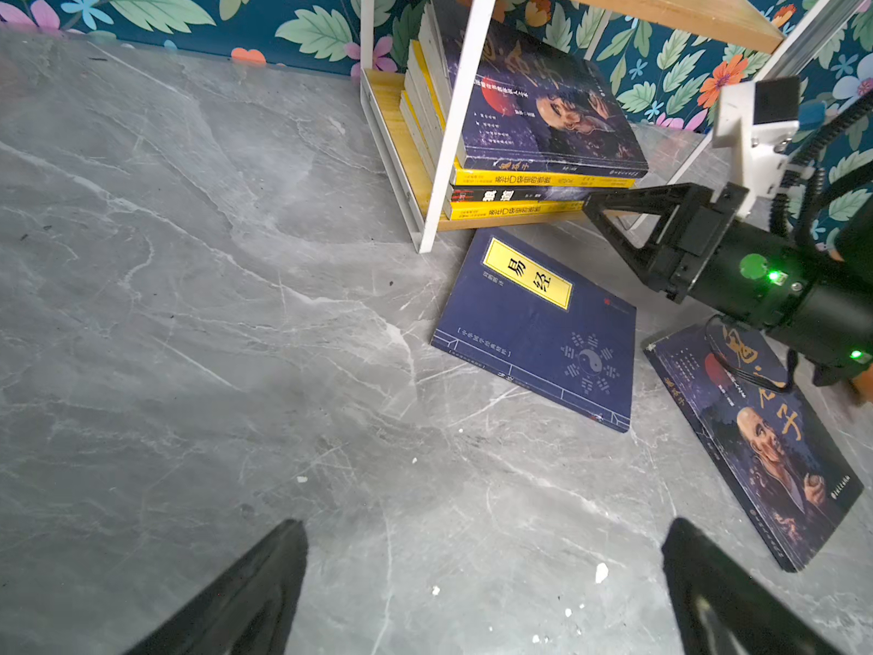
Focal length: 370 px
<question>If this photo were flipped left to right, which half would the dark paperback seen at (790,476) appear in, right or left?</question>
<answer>left</answer>
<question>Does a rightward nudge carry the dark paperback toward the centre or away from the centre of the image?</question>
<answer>away from the centre</answer>
